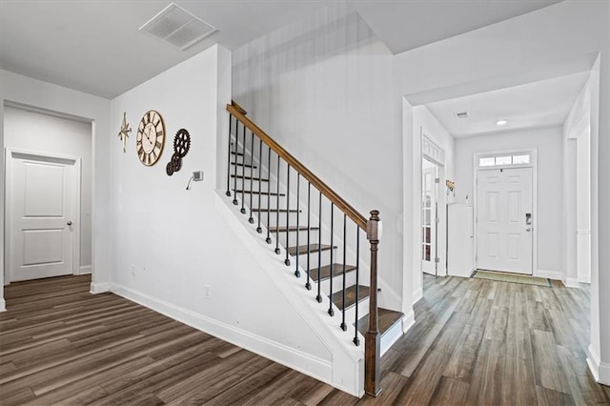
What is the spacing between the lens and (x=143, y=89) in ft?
12.9

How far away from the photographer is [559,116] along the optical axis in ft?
16.0

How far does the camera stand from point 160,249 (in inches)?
141

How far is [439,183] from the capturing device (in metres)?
5.57

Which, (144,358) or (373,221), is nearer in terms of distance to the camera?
(373,221)

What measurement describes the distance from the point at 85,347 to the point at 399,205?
3019 millimetres

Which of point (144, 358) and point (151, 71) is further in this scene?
point (151, 71)

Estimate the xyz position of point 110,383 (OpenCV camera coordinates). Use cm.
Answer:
(-130, 120, 212)

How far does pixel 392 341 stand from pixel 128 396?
2014 millimetres

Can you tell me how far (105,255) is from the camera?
4461 millimetres

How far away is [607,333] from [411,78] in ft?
7.91

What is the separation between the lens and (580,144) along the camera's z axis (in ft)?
15.7

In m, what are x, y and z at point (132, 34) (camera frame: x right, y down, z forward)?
(-1.55, -1.52, 2.86)

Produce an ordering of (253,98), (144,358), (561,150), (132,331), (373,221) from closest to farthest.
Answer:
(373,221)
(144,358)
(132,331)
(253,98)
(561,150)

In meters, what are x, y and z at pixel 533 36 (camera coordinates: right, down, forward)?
(1.69, -1.23, 2.34)

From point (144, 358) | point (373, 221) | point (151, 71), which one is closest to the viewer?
point (373, 221)

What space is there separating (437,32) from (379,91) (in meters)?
0.72

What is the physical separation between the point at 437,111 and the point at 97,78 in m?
4.54

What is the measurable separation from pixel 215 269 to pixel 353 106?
216cm

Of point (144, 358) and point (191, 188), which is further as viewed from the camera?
point (191, 188)

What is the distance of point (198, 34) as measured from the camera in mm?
2840

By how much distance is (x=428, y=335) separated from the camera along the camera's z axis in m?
2.94

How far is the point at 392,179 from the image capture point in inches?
122
